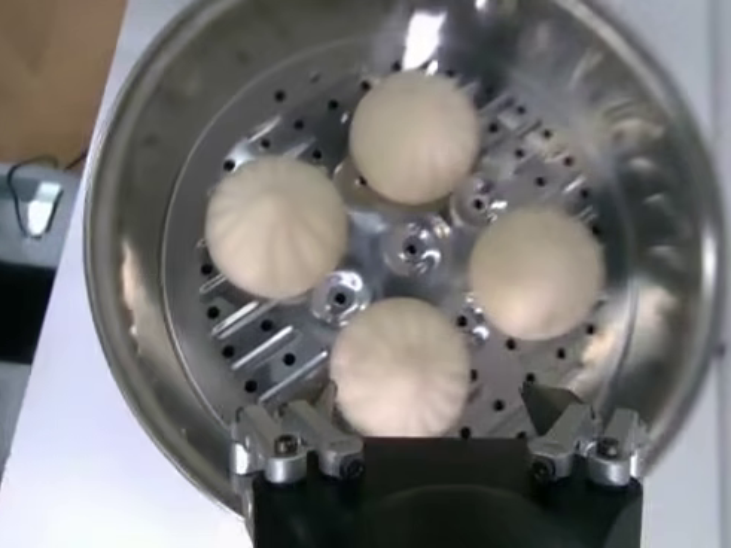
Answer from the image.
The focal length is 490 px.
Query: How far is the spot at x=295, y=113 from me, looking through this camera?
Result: It's roughly 0.308 meters from the lens.
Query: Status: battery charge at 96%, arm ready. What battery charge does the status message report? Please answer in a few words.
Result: 96%
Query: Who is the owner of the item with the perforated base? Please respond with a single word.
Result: Unknown
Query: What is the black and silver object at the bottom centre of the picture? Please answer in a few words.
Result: A robotic gripper
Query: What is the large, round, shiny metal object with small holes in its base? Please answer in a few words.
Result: A metal steamer
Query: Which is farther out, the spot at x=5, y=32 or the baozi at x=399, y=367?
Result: That's the spot at x=5, y=32.
